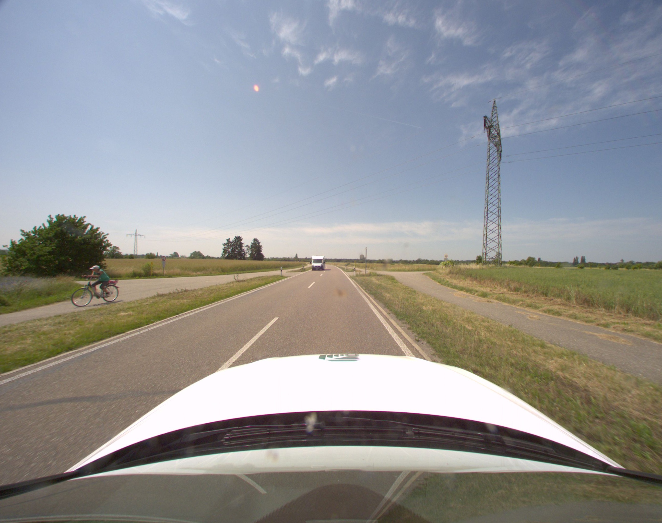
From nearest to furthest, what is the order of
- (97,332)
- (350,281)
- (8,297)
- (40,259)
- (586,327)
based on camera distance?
(97,332) → (586,327) → (8,297) → (350,281) → (40,259)

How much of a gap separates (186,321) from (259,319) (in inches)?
74.8

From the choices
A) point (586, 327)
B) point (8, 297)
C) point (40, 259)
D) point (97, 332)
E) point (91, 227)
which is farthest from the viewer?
point (91, 227)

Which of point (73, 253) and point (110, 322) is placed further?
point (73, 253)

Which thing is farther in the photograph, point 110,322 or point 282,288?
point 282,288

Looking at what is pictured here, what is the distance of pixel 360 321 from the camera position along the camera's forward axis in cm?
635

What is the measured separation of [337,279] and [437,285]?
798 cm

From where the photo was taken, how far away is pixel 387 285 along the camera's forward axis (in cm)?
1543

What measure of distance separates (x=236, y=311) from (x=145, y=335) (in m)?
2.61

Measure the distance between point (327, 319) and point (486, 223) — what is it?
42725 millimetres

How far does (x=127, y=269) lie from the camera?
108 feet

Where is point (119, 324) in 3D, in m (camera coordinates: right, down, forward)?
(-5.29, 1.55, 6.05)

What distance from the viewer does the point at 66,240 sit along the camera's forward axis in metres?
25.5

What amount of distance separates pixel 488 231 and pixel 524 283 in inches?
1350

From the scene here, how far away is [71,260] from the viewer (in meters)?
26.6

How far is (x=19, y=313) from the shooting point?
8314 millimetres

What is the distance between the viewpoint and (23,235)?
2456 centimetres

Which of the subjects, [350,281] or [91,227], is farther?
[91,227]

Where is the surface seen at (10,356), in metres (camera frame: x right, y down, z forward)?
(-5.28, 1.54, 4.03)

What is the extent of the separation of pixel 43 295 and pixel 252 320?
1211 centimetres

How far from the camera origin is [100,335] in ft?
17.0

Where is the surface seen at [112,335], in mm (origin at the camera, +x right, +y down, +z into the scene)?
(-4810, 1612, 5340)

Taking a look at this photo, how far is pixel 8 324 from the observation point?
6.23 m
